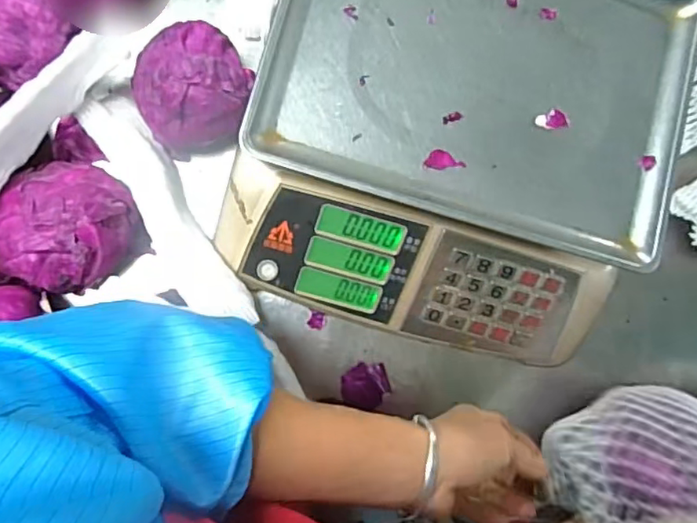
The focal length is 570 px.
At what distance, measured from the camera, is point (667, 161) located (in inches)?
18.20

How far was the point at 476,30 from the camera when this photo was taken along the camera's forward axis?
442 mm

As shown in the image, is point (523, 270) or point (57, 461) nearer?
point (57, 461)

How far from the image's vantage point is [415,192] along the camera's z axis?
0.43 meters

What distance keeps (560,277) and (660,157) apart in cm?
12.4

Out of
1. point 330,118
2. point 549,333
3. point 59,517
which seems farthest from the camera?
point 549,333

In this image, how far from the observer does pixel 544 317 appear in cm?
51.1

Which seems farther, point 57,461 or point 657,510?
point 657,510

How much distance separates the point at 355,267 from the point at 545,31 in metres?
0.25

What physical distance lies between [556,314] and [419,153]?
0.20m

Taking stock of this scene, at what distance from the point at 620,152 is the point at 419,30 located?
19.2 centimetres

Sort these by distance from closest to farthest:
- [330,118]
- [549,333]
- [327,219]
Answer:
[330,118] → [327,219] → [549,333]

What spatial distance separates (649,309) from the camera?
1.936ft

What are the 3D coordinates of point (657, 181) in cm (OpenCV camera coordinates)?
(24.4, -6.5, 45.7)

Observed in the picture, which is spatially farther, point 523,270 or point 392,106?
point 523,270

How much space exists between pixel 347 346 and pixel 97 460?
1.206ft

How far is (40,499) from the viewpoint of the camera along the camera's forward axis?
6.29 inches

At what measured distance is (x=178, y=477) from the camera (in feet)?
0.81

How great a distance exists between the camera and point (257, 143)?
399 millimetres

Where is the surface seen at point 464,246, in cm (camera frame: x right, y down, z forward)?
(9.4, -1.4, 47.2)

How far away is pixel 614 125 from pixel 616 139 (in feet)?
0.04

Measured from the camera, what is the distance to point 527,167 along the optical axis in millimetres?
453

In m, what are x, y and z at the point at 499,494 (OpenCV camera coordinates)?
(0.110, 0.169, 0.438)
